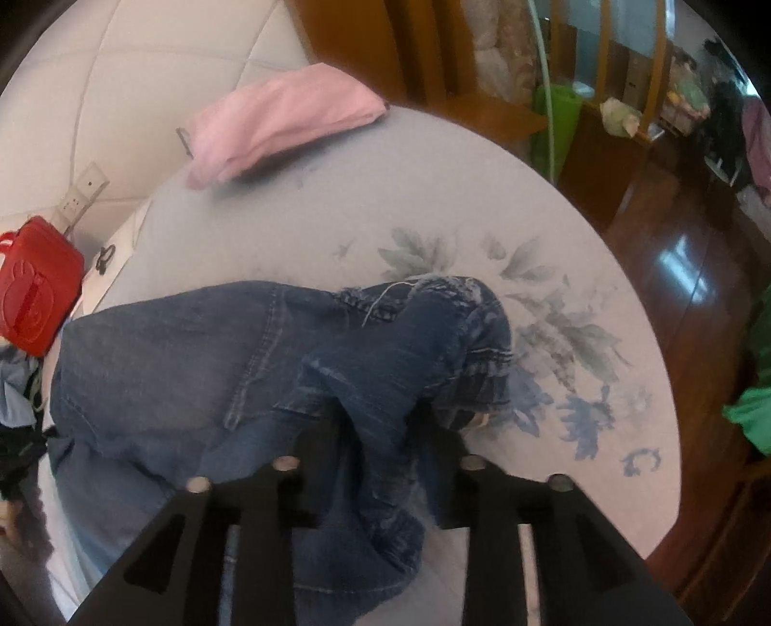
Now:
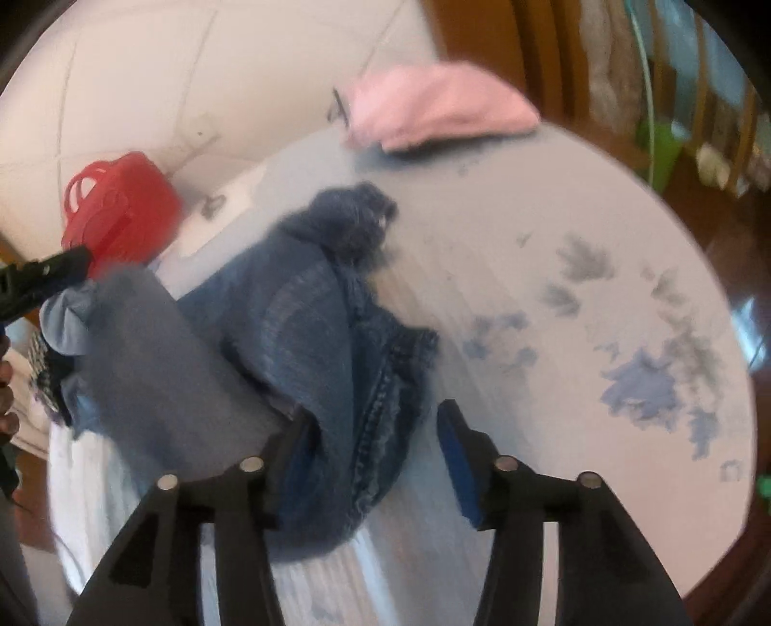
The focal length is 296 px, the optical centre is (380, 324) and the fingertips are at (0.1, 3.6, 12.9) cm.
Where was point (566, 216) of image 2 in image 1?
[397, 209]
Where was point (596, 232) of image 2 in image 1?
[431, 219]
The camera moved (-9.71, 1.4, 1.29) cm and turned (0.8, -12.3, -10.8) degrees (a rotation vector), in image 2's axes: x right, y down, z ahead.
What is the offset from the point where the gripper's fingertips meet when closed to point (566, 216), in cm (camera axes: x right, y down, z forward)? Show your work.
In image 1: (397, 209)
Lens distortion: too large to triangulate
Depth by eye ≈ 24.3 cm
Right of the camera ≈ 18.9 cm
Down from the camera ≈ -11.0 cm
Offset = (right, down, depth) - fingertips = (18.9, -11.0, 24.3) - (0.1, 3.6, 12.9) = (18.8, -14.6, 11.4) cm
Between the fingers? no
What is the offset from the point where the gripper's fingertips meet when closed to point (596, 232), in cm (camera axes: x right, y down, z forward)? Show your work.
In image 1: (431, 219)
Lens distortion: too large to triangulate
Depth by eye ≈ 22.3 cm
Right of the camera ≈ 21.3 cm
Down from the camera ≈ -9.1 cm
Offset = (right, down, depth) - fingertips = (21.3, -9.1, 22.3) - (0.1, 3.6, 12.9) = (21.2, -12.7, 9.4) cm
Between the fingers? no
